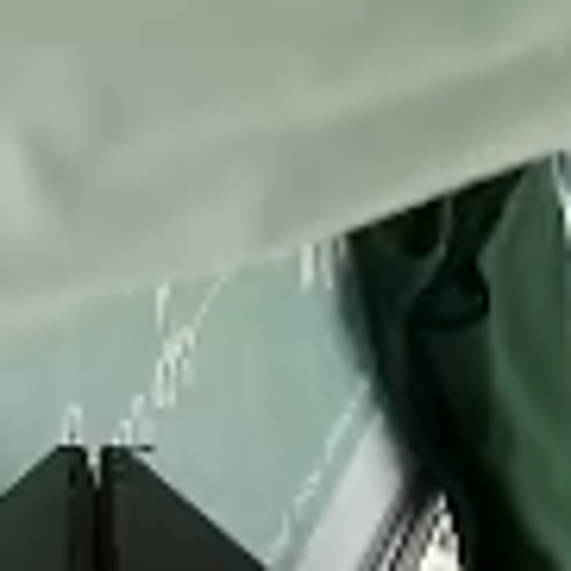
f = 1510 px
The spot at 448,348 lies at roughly 66.3 cm from the camera.
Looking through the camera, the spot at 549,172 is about 76.2 cm away.
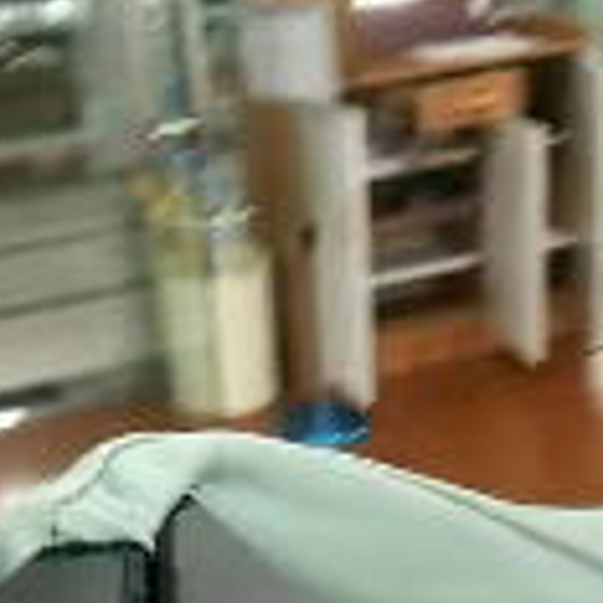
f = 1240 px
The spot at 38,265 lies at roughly 294.5 cm from the camera.
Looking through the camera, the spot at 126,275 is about 304.3 cm away.
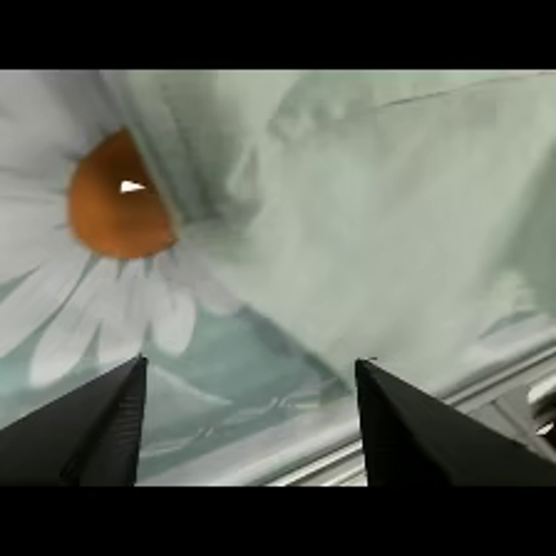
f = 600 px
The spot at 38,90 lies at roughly 11.1 cm from the camera.
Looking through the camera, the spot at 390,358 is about 29.3 cm away.
